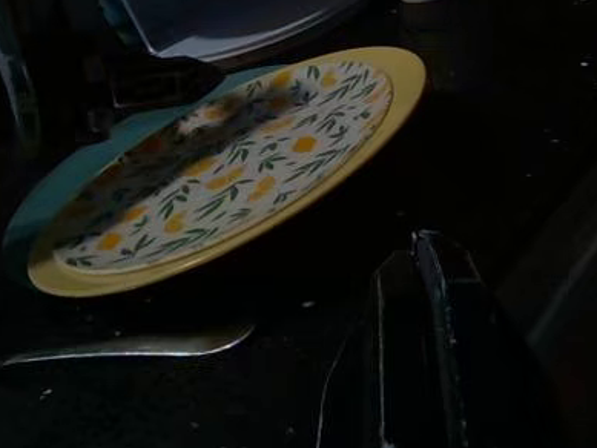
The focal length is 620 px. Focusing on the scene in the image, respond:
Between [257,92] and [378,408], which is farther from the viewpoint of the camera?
[257,92]

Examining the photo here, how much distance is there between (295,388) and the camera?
0.211 metres

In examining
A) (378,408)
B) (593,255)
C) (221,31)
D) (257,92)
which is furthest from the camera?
(221,31)

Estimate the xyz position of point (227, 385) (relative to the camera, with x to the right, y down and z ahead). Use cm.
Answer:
(-2.4, 5.5, 22.2)

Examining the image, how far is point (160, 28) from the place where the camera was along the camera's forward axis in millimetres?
537

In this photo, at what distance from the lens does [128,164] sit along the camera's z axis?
356mm

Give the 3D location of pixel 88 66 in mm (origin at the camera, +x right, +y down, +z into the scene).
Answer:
(-104, -79, 311)

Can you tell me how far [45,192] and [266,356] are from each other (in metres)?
0.201

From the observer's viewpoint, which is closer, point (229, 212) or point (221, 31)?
point (229, 212)

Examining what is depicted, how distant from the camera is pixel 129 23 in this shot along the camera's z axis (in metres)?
0.584

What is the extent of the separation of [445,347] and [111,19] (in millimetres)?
603

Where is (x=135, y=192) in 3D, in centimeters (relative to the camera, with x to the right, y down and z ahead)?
(-8.5, -1.8, 33.1)

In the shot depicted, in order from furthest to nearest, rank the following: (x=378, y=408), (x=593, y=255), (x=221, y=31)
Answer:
(x=221, y=31), (x=593, y=255), (x=378, y=408)

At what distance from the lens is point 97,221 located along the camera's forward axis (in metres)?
0.319

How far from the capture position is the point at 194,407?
0.218 meters

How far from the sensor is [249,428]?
0.668ft

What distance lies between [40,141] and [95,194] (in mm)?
47

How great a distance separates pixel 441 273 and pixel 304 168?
0.202m

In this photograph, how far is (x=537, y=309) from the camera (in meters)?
0.236

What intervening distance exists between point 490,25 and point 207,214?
246 mm

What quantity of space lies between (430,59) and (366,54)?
8.5cm

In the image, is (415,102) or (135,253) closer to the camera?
(415,102)

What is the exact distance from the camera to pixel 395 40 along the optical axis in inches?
17.31
